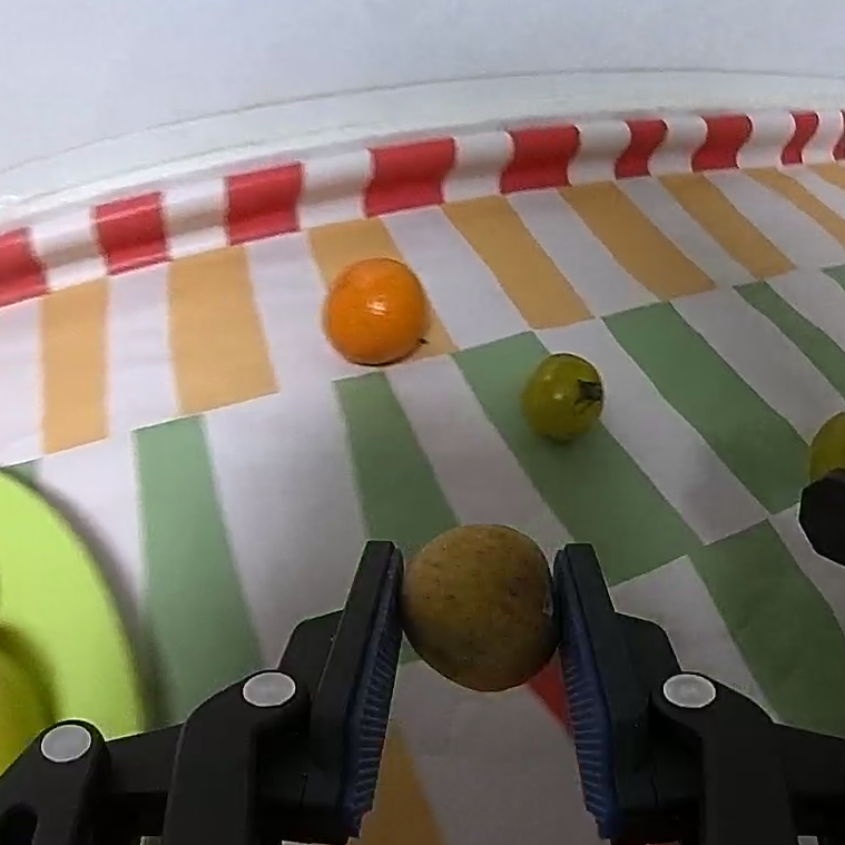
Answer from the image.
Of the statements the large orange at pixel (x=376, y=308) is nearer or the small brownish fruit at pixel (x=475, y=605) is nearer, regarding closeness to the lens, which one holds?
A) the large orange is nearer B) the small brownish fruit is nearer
B)
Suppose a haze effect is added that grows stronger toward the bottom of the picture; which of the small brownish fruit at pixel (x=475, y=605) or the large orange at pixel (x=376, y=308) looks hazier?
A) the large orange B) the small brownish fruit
B)
